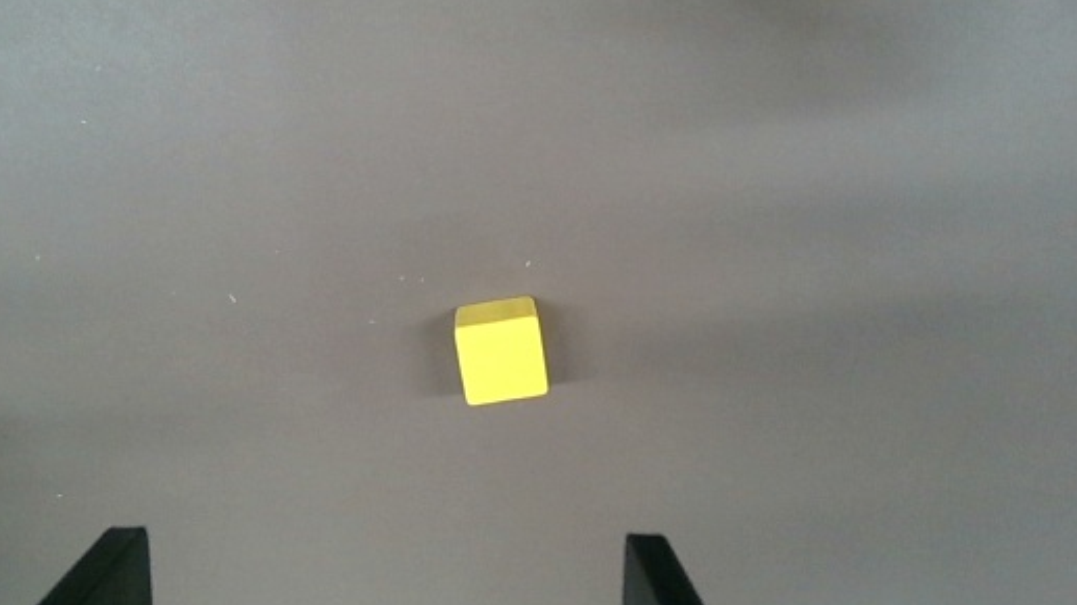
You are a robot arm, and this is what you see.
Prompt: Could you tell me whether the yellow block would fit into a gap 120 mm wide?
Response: Yes.

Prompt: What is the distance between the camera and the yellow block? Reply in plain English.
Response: It's 470 mm away.

